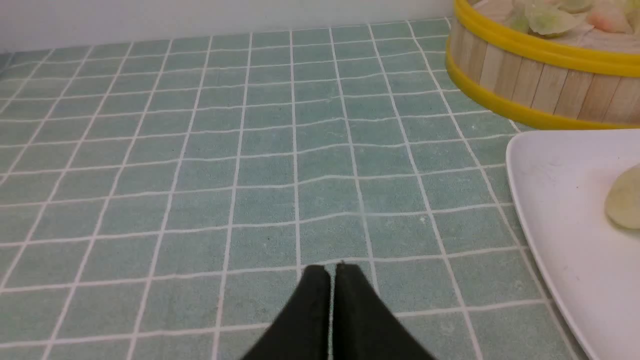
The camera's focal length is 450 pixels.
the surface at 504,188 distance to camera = 0.332 m
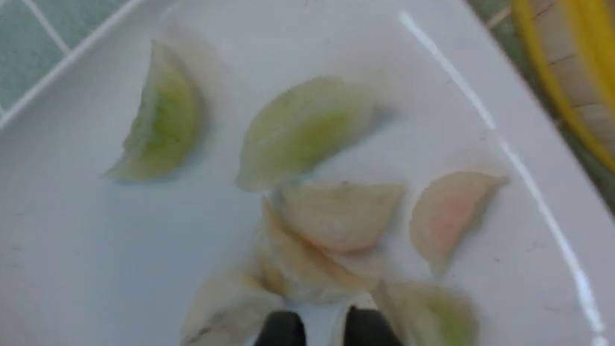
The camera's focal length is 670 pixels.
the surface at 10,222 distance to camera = 0.329 m
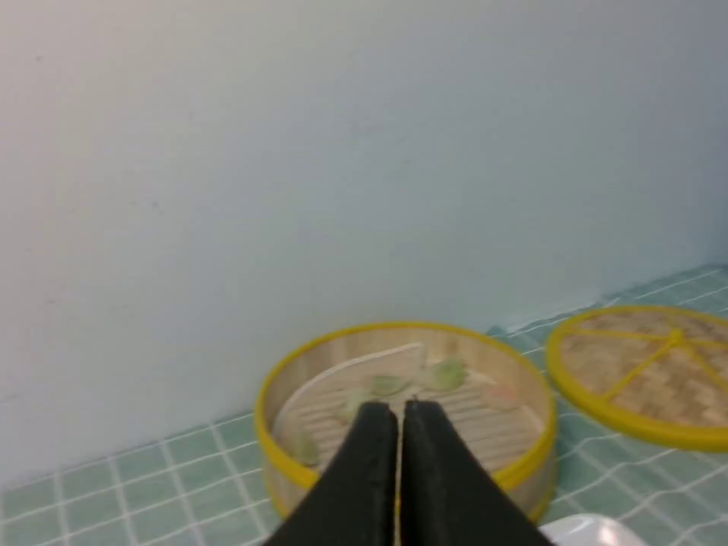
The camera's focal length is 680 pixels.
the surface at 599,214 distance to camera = 0.831 m
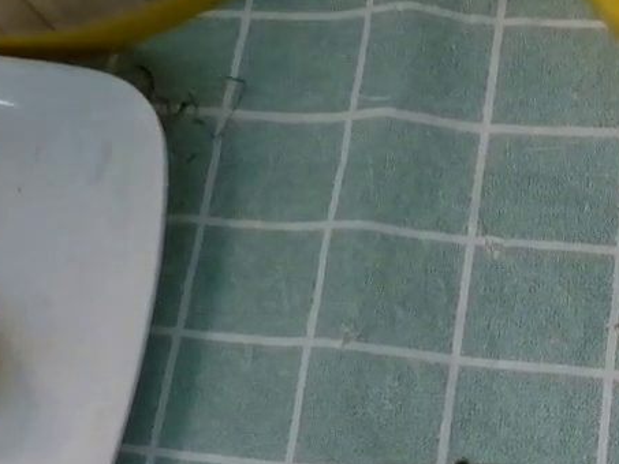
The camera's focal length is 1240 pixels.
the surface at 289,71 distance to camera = 0.439 m
